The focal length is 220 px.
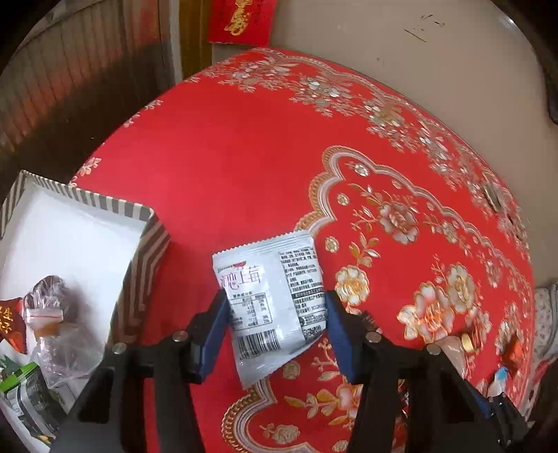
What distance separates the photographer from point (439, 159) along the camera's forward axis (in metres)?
0.24

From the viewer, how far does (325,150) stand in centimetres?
19.0

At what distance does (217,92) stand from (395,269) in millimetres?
271

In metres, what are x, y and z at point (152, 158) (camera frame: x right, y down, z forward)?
(-0.109, -0.072, 0.157)

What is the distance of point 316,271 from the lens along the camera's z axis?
118 mm

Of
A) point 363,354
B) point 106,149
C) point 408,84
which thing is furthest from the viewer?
point 408,84

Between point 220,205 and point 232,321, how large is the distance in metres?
0.08

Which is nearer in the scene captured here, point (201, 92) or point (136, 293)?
point (136, 293)

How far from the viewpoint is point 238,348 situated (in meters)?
0.10

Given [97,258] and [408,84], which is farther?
[408,84]

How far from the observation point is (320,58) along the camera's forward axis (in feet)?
1.08

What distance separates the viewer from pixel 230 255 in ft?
0.40

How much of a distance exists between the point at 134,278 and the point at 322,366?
120mm

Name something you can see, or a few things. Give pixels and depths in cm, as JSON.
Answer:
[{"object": "smooth white foil-like snack packet", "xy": [272, 296], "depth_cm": 10.9}, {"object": "glossy red floral tablecloth", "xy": [244, 167], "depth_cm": 16.6}]

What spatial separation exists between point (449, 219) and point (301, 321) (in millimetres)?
221

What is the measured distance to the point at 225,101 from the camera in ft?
0.67

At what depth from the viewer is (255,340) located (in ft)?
0.33

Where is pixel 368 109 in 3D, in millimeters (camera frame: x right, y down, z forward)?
(136, -192, 251)
